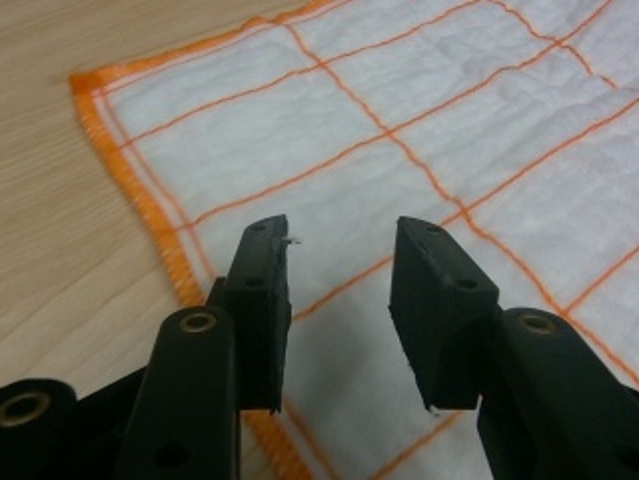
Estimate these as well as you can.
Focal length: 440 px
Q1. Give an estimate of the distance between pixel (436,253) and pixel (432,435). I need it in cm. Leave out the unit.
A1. 6.0

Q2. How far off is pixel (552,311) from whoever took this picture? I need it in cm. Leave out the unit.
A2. 13.2

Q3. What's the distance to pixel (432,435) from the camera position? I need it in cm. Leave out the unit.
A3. 11.5

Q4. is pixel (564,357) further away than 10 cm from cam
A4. no

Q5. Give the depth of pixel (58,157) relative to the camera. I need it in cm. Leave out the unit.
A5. 15.9

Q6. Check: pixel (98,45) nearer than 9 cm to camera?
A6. no

